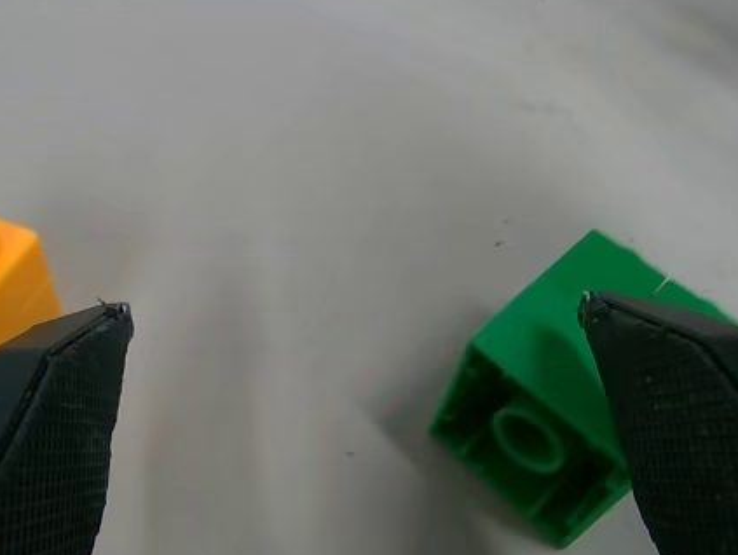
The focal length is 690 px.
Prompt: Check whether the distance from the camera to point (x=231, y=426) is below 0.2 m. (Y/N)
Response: Y

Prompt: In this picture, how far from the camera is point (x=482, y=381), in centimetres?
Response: Around 11.2 cm

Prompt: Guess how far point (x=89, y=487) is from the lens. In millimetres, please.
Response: Around 80 mm

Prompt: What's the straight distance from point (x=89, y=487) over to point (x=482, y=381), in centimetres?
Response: Around 6.2 cm

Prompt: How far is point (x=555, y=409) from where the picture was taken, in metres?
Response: Around 0.101 m

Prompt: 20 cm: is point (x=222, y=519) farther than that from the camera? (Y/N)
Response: N

